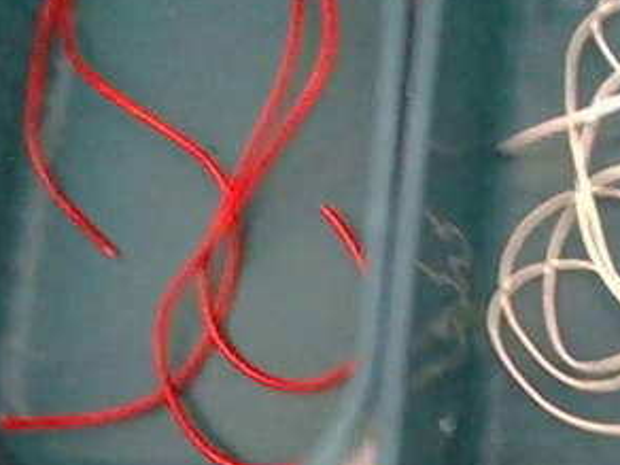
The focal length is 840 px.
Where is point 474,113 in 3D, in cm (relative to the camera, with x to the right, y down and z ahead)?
(4.8, -3.4, 23.9)

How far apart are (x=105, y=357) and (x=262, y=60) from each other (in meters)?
0.115

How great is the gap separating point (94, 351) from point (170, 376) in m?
0.031

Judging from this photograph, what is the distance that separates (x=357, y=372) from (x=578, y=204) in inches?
3.23

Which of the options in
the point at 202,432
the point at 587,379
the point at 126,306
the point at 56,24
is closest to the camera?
the point at 587,379

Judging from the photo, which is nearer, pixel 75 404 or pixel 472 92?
pixel 472 92

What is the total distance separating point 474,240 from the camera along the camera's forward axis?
0.785 ft

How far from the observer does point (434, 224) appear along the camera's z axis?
8.12 inches

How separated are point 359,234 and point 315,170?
0.028 m

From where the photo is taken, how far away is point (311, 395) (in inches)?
10.12

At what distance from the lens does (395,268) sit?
19.4 centimetres

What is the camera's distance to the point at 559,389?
0.232 m

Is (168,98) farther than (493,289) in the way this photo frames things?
Yes

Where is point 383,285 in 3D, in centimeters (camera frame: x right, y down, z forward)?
(1.7, 1.2, 19.2)

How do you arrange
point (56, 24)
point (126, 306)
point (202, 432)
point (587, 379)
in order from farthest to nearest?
point (56, 24), point (126, 306), point (202, 432), point (587, 379)

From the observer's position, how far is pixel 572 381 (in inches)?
9.01

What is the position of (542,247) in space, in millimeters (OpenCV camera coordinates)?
(69, 4, 245)

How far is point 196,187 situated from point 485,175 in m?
0.101

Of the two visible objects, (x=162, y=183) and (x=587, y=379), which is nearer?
(x=587, y=379)

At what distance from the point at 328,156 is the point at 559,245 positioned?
0.270 feet

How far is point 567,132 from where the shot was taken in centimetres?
25.2

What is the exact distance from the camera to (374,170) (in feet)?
0.661

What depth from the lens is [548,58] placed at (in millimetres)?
261
